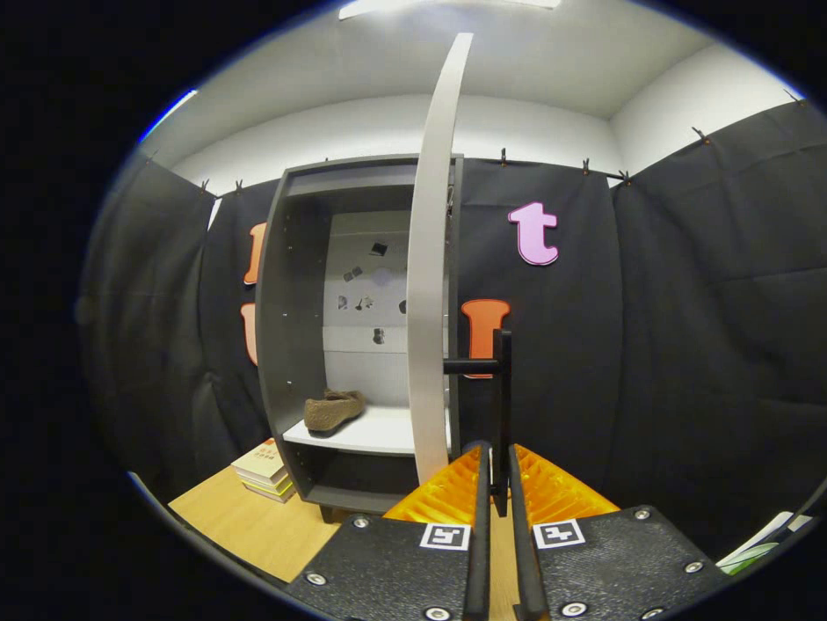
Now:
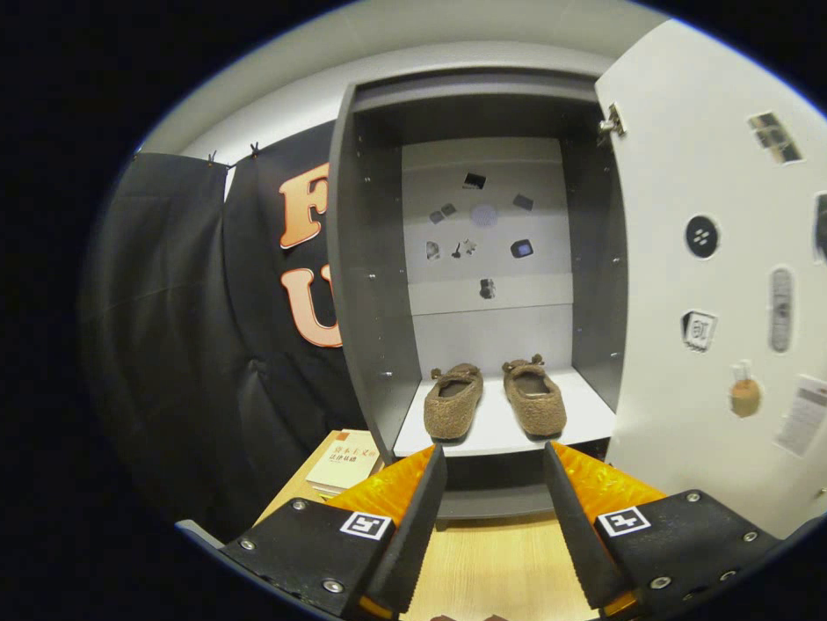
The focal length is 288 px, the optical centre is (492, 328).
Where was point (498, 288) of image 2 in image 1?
[387, 336]
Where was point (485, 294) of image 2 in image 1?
[377, 340]
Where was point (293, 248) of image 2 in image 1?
[253, 285]
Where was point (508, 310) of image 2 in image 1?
[393, 354]
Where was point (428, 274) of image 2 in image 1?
[337, 320]
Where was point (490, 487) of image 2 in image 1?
[362, 492]
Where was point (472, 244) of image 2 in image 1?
[370, 300]
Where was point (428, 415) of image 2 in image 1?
[302, 412]
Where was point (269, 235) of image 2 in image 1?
[237, 269]
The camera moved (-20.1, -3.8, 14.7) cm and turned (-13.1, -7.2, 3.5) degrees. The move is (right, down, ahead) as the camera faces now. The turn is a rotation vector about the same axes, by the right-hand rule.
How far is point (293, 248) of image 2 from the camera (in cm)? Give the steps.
In image 1: (253, 285)
Lens distortion: too large to triangulate
Depth ≈ 72.0 cm
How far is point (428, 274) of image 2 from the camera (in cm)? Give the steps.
In image 1: (337, 320)
Lens distortion: too large to triangulate
Depth ≈ 57.9 cm
